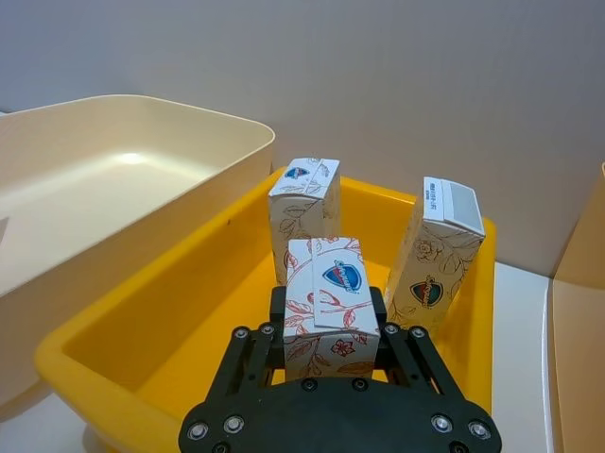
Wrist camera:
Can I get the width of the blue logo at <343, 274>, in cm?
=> Approximately 1.4 cm
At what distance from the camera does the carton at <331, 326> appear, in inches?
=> Approximately 5.5 in
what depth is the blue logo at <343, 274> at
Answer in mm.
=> Approximately 158 mm
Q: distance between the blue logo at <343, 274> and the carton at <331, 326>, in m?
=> Approximately 0.026 m
